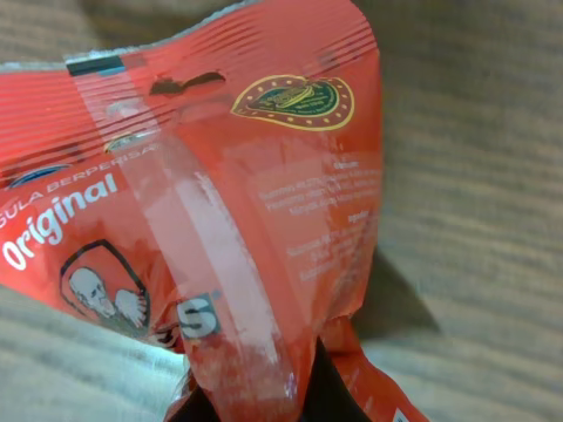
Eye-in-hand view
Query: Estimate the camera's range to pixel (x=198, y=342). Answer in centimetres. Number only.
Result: 6.4
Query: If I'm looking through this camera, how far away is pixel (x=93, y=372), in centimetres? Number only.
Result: 14.4
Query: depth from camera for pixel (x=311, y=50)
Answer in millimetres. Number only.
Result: 104
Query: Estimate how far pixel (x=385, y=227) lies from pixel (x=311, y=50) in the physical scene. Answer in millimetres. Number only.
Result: 61
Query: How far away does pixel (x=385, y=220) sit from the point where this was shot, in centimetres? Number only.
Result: 12.7
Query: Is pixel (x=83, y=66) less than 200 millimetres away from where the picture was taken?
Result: Yes
